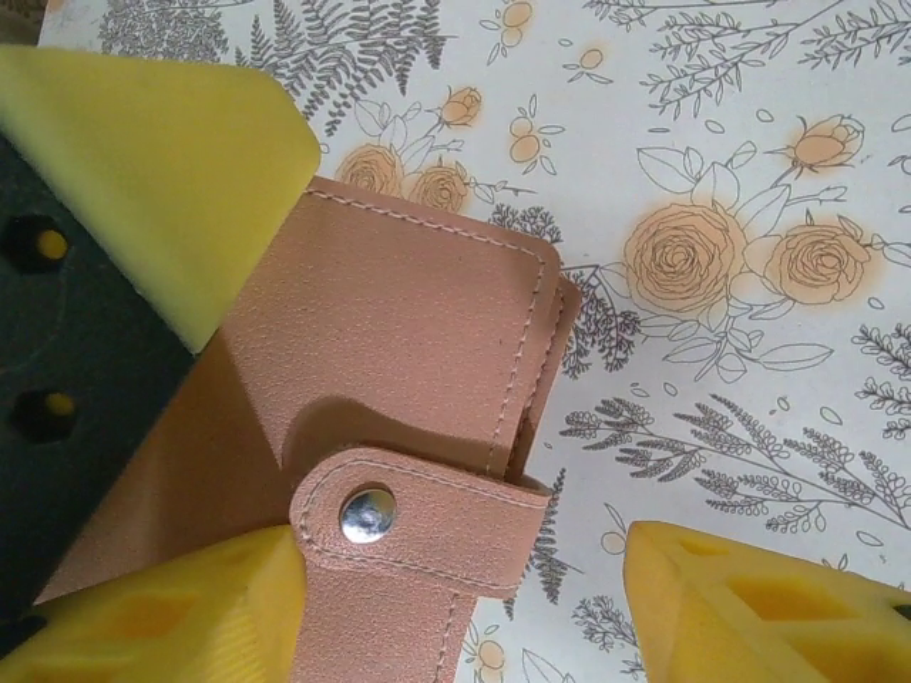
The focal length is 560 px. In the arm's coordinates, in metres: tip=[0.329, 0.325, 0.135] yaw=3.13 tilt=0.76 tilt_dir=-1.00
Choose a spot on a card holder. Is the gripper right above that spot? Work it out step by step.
Card holder: pixel (383, 335)
Going straight down, the gripper lands at: (466, 552)
Gap right in the picture: about -0.002 m
Gap up in the picture: about 0.034 m
Picture right, in the arm's axes = (cos(yaw), sin(yaw)) = (cos(3.13), sin(3.13)) = (-1.000, 0.012)
Picture up, in the arm's axes = (-sin(yaw), cos(yaw)) = (-0.012, -1.000)
Move = gap right * picture right + gap up * picture up = -0.002 * (-1.000, 0.012) + 0.034 * (-0.012, -1.000) = (0.002, -0.034) m
Target = tip + move = (0.329, 0.325) + (0.002, -0.034) = (0.331, 0.291) m
Distance to move = sqrt(0.002^2 + (-0.034)^2) = 0.034 m
Lined up (within 0.02 m)? 0.034 >= 0.02, so no
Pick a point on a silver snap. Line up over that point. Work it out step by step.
Silver snap: pixel (366, 512)
Going straight down, the gripper lands at: (466, 552)
Gap right in the picture: about -0.007 m
Gap up in the picture: about 0.008 m
Picture right, in the arm's axes = (cos(yaw), sin(yaw)) = (cos(3.13), sin(3.13)) = (-1.000, 0.012)
Picture up, in the arm's axes = (-sin(yaw), cos(yaw)) = (-0.012, -1.000)
Move = gap right * picture right + gap up * picture up = -0.007 * (-1.000, 0.012) + 0.008 * (-0.012, -1.000) = (0.007, -0.008) m
Target = tip + move = (0.329, 0.325) + (0.007, -0.008) = (0.336, 0.317) m
Distance to move = sqrt(0.007^2 + (-0.008)^2) = 0.011 m
Lined up already (within 0.02 m)? 0.011 < 0.02, so yes
